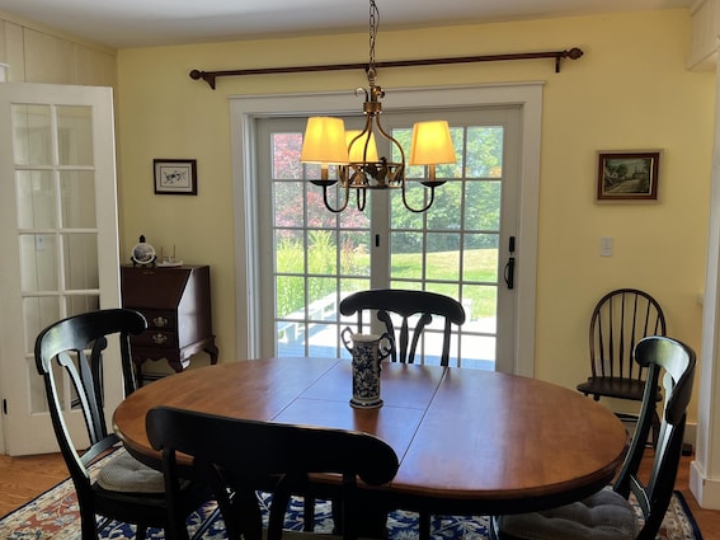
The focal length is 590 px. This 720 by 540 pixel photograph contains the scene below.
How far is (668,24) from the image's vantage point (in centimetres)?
302

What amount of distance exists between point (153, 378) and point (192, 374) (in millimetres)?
1961

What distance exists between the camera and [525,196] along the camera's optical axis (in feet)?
10.9

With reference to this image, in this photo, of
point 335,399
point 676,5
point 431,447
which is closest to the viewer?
point 431,447

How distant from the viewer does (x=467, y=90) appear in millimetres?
3329

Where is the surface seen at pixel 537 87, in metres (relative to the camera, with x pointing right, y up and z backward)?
(0.99, 1.01, -3.23)

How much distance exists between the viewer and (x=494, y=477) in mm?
1455

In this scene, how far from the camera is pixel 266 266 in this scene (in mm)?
3922

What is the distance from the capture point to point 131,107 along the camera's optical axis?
3904 mm

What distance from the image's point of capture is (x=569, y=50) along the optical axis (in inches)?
124

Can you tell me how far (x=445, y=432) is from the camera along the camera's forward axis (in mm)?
1720

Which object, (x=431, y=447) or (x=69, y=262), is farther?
(x=69, y=262)

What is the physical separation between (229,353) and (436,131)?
2536 millimetres

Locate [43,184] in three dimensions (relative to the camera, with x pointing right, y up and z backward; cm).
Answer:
(-172, 46, -321)

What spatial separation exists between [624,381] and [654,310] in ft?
1.46

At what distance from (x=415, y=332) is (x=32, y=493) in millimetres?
1989

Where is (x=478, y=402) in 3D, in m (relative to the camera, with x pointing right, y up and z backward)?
(0.40, -0.44, -1.98)

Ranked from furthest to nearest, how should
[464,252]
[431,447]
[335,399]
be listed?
[464,252], [335,399], [431,447]

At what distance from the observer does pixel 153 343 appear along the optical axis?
3.47m

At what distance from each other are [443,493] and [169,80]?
3.31m

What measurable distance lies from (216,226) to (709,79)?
2963 mm

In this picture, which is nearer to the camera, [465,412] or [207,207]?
[465,412]

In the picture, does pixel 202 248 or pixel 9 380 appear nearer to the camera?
pixel 9 380
